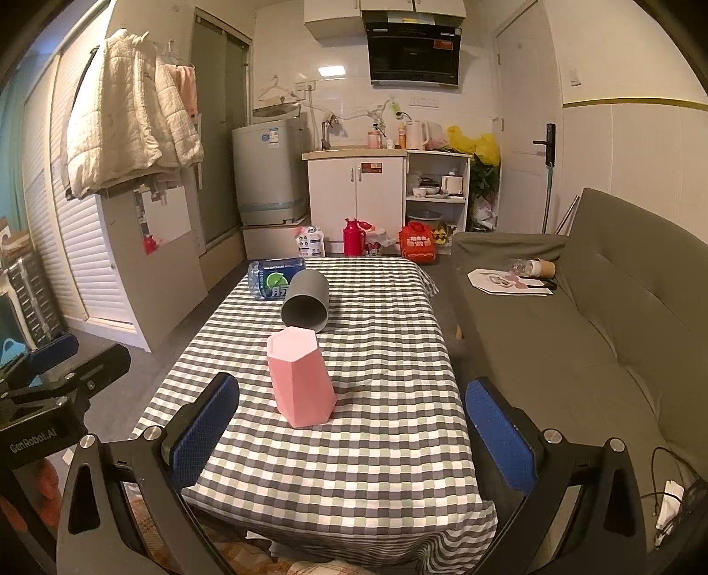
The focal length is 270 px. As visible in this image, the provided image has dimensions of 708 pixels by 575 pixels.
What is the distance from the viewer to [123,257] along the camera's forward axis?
0.885 metres

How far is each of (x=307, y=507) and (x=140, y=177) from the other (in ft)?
4.676

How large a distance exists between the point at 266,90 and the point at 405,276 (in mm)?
2399

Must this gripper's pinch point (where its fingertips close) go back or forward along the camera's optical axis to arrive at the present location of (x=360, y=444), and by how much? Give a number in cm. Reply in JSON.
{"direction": "forward", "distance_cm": 11.8}

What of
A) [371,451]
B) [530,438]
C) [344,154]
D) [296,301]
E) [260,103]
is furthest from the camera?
[260,103]

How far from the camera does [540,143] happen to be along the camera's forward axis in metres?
1.082

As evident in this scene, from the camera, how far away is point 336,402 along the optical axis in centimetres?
28.9

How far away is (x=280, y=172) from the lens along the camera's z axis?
1.758 meters

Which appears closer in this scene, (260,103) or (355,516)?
(355,516)

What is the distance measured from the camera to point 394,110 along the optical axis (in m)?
1.869

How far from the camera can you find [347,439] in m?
0.253

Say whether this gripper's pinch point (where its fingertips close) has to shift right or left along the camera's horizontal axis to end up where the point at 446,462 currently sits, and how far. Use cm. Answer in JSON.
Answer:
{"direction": "right", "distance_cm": 8.8}

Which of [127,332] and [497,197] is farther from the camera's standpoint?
[497,197]

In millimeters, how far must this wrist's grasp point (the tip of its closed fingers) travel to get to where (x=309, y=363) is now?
120

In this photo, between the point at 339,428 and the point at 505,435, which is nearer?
the point at 505,435

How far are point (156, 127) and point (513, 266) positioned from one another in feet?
5.407

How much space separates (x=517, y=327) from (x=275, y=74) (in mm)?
2631

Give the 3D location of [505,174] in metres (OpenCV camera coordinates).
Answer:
(1.181, -0.955, 1.733)

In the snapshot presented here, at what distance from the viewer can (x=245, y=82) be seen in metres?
1.732

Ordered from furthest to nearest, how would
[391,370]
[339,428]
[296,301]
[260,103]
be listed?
[260,103] > [296,301] > [391,370] > [339,428]

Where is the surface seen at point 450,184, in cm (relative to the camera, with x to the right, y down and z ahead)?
(74.7, -87.2, 189.8)

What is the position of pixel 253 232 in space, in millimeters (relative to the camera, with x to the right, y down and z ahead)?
(-788, -507, 2001)

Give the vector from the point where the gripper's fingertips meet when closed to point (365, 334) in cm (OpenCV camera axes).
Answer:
(1.5, 2.0, 27.7)

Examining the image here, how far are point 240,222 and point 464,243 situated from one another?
5.685 feet

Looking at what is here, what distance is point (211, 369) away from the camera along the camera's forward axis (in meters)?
0.341

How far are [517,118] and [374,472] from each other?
2157mm

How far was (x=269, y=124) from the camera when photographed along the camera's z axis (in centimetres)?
157.0
